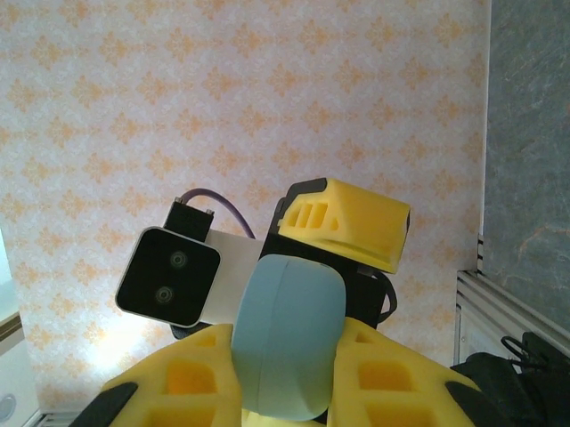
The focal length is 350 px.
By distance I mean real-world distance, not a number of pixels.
- What's the distance between the spot at [219, 211] and the spot at [359, 87]?
- 359 mm.
- In three-dimensional space, how far apart are the spot at [83, 350] and the spot at [407, 70]?
- 882 mm.
- Give me the range from the camera to the spot at [219, 211].
- 695 mm.
- Is it more than 300 mm from the camera to the spot at [341, 133]? Yes or no?
- Yes.
- I need to know which of the spot at [83, 350] and the spot at [407, 70] is farther from the camera.
- The spot at [83, 350].
- Camera-to-spot at [56, 262] range?
- 713 mm.
